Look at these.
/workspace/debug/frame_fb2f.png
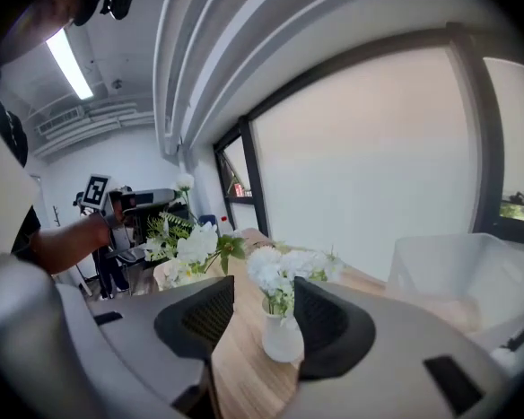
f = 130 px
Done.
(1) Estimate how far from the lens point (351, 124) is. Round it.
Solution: about 2 feet
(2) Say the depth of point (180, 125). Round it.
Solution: about 4 feet
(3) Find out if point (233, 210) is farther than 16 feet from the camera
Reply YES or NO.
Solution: NO
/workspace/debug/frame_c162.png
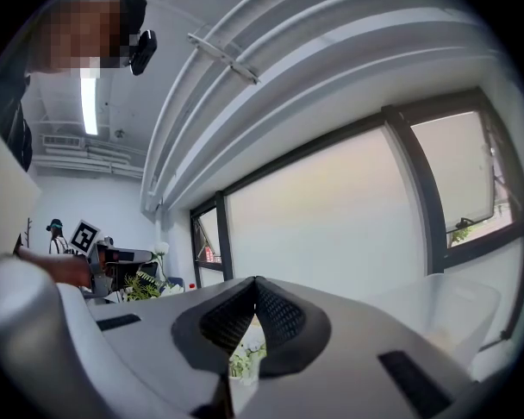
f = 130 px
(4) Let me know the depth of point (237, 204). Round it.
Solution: about 4 feet
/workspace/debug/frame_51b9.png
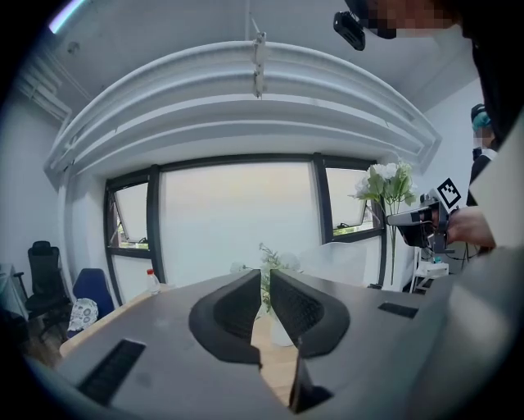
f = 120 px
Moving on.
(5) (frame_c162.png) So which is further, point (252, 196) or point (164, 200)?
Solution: point (164, 200)
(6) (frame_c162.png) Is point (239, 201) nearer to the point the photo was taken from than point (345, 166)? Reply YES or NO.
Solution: NO
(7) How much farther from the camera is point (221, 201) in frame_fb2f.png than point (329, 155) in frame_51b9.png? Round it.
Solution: 3 feet
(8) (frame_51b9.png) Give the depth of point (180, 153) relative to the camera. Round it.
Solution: about 3 feet
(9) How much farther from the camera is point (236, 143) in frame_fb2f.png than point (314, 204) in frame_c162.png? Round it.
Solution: 2 feet
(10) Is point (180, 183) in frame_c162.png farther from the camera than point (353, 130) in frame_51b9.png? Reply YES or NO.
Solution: YES
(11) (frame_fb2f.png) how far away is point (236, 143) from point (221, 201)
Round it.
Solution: about 3 feet
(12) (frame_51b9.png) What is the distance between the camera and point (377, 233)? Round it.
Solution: about 4 feet
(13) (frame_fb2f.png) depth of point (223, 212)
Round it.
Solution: about 7 feet
